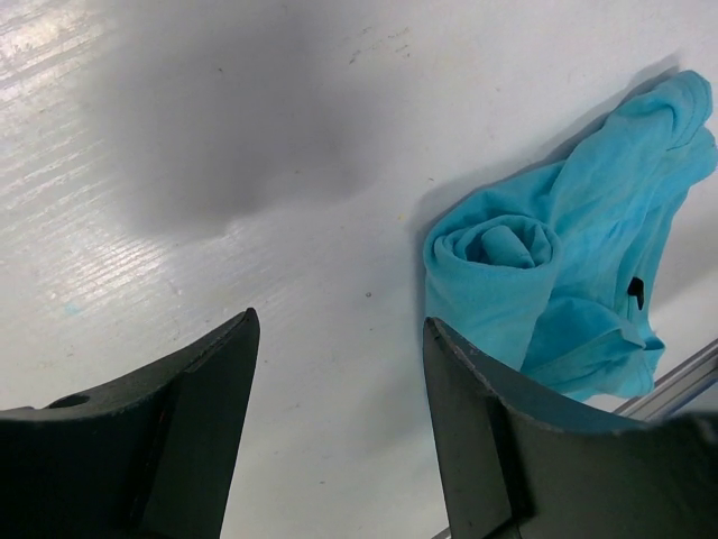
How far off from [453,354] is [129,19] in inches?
5.40

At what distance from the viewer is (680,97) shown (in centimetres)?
21.4

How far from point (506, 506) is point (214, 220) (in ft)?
0.474

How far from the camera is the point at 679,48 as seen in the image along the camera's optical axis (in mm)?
224

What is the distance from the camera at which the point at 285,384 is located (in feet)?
0.759

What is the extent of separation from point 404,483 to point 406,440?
0.162 ft

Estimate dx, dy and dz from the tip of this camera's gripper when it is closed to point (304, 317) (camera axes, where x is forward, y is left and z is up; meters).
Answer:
(0.065, 0.020, -0.004)

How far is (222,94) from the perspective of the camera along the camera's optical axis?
153 millimetres

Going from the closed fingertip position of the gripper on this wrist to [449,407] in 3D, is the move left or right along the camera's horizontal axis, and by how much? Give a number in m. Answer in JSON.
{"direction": "right", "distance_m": 0.029}

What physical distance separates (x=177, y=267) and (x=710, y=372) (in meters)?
0.528

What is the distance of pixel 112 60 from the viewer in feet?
0.446

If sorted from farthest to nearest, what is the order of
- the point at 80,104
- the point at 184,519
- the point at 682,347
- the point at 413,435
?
1. the point at 682,347
2. the point at 413,435
3. the point at 80,104
4. the point at 184,519

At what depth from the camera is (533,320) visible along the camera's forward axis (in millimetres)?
222

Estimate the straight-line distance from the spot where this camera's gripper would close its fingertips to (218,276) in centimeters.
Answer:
6.6

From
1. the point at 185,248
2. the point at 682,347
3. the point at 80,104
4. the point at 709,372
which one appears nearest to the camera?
the point at 80,104

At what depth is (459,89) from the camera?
187mm

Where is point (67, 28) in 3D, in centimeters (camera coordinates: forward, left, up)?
(12.8, 8.6, 7.2)

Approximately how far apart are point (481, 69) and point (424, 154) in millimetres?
43

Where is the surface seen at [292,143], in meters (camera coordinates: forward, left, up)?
(0.171, 0.025, 0.050)

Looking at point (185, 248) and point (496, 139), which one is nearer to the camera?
point (185, 248)

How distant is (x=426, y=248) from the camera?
0.670 ft

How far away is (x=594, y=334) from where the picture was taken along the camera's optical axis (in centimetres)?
26.3

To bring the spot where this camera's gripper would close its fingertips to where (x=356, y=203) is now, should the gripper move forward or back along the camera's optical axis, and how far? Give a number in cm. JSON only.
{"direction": "forward", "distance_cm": 4.6}

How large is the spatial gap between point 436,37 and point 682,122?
0.460 feet

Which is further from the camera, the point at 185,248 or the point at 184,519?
the point at 185,248

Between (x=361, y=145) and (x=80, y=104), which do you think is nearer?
(x=80, y=104)

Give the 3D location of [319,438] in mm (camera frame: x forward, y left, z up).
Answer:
(263, 23, -100)
